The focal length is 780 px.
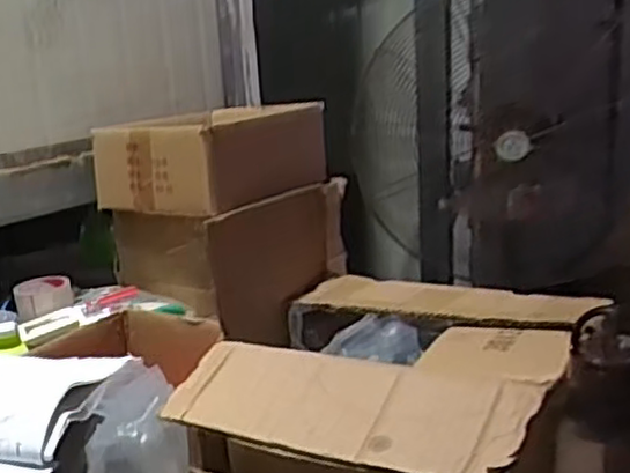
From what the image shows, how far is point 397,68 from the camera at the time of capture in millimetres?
2312

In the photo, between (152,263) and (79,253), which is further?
(79,253)

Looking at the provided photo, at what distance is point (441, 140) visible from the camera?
2.307m

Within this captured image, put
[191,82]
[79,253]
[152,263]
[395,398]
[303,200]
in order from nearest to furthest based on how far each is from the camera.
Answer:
1. [395,398]
2. [303,200]
3. [152,263]
4. [191,82]
5. [79,253]

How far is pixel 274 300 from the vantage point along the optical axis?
83.6 cm

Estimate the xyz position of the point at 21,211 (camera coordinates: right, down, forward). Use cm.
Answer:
(-46.2, -4.5, 118.7)

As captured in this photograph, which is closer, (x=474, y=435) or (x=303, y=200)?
(x=474, y=435)

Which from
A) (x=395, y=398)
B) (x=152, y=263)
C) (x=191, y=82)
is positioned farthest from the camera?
(x=191, y=82)

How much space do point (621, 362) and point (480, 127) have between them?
1.689 metres

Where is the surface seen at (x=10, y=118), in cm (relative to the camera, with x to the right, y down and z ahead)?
(-44.6, -17.8, 111.3)

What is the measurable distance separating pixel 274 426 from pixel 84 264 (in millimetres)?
1039

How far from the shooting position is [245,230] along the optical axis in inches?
29.95

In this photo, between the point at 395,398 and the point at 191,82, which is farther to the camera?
the point at 191,82

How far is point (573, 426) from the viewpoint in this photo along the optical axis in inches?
23.71

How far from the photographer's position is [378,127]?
235.5cm

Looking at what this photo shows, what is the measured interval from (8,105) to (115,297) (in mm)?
325

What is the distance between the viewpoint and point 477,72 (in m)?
2.242

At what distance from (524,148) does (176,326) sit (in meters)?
1.044

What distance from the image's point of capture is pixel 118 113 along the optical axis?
131.0 centimetres

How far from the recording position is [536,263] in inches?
81.09

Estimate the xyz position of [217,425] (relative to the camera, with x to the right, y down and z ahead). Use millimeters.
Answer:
(-80, 156, 641)

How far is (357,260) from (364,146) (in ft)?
1.090

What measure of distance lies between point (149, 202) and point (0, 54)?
307mm
